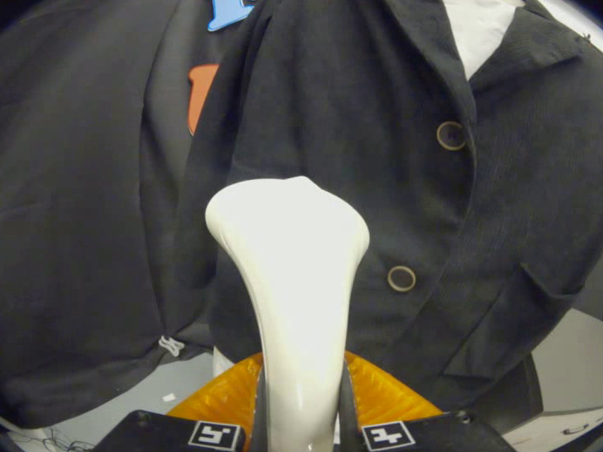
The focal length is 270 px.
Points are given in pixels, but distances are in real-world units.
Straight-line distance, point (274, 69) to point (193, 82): 23.4 in.
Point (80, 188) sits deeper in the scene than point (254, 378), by 15.0 in.
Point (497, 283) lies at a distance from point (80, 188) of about 30.3 in.
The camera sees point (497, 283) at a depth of 7.1 in.
